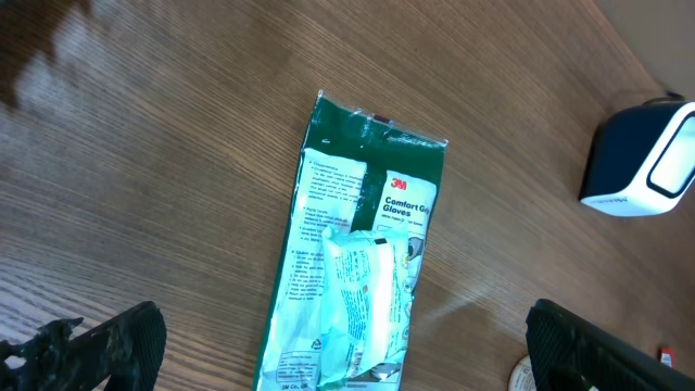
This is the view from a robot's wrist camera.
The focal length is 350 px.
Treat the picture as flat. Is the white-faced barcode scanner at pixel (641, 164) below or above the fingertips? The white-faced barcode scanner at pixel (641, 164) appears above the fingertips in the picture.
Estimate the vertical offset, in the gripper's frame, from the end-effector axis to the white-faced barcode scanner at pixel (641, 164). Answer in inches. Shift 2.2 in down.
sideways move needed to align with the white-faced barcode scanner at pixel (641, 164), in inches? Looks like 11.8 in right.
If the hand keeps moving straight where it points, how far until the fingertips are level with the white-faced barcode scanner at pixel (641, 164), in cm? 26.4 cm from the fingertips.
